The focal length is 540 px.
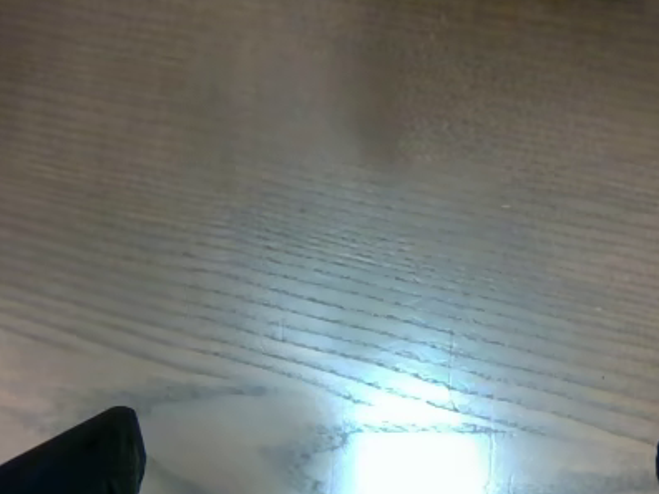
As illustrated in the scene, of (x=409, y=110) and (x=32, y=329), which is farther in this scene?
(x=32, y=329)

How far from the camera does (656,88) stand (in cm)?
19.2

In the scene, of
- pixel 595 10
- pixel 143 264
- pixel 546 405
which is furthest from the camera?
pixel 143 264

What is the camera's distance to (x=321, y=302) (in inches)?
9.22

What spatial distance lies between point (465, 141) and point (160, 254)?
0.138 metres

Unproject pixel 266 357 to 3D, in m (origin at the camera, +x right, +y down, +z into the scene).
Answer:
(-0.027, 0.049, 0.244)

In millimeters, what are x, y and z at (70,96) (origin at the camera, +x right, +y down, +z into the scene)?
(-105, -62, 235)

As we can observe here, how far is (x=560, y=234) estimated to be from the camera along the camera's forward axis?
20.9 centimetres

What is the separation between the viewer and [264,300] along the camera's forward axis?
0.239 m

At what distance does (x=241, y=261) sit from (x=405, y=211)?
0.073 metres

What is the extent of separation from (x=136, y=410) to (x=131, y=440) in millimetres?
177

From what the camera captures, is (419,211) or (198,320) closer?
(419,211)

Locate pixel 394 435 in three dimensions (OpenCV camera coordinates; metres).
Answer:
(0.030, 0.085, 0.241)

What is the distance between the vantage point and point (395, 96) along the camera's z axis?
21.1cm

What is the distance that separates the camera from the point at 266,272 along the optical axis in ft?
0.773

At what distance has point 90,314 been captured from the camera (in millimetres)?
255

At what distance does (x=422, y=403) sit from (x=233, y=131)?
0.141m

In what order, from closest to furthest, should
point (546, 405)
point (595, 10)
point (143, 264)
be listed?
point (595, 10)
point (546, 405)
point (143, 264)

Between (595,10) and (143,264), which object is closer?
(595,10)

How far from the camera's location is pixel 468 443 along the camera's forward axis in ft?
0.772

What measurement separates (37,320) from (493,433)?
0.211m

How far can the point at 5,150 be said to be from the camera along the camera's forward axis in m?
0.246

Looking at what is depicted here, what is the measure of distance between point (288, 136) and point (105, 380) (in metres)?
0.141
